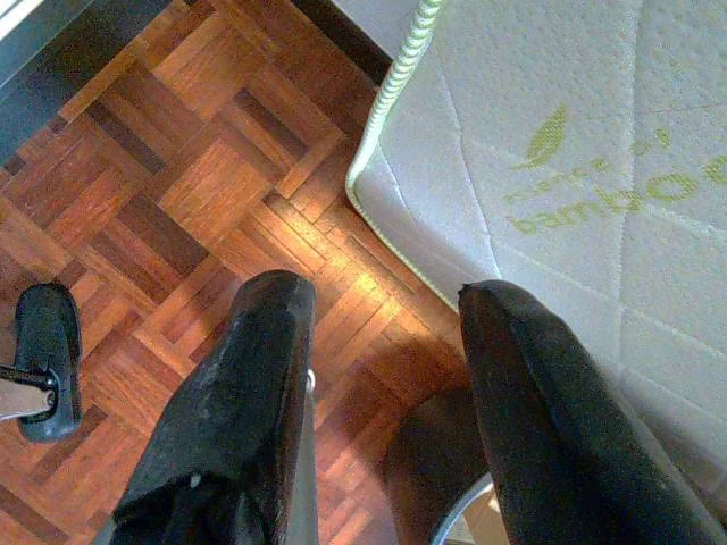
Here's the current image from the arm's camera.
[request] Find out if the spot at 397,159 is farther than 970 mm from the camera
(yes/no)
[reply] No
[request] please estimate depth for the spot at 24,411
No need to be exact. Answer in a sentence.
[reply] In this image, the depth of the spot at 24,411 is roughly 534 mm.
[request] Let me know the depth of the spot at 521,345. No need to be exact. Answer in a sentence.
[reply] By my estimate, the spot at 521,345 is 72 mm from the camera.
[request] How far do you reckon the spot at 110,254 is from the spot at 24,411? No need to be exact. Answer in a sentence.
[reply] The estimated distance from the spot at 24,411 to the spot at 110,254 is 212 mm.
[request] So how far is the spot at 66,425 from the spot at 609,76? No need to be exact. Answer in a sentence.
[reply] From the spot at 66,425 to the spot at 609,76 it is 671 mm.
[request] What's the depth to the spot at 110,254? No need to be exact. Answer in a sentence.
[reply] The camera sees the spot at 110,254 at a depth of 624 mm.
[request] Which one is farther, camera-wise: the spot at 609,76 or the spot at 66,425? Answer in a sentence.
[reply] Comparing the spot at 609,76 with the spot at 66,425, the object at greater depth is the spot at 66,425.
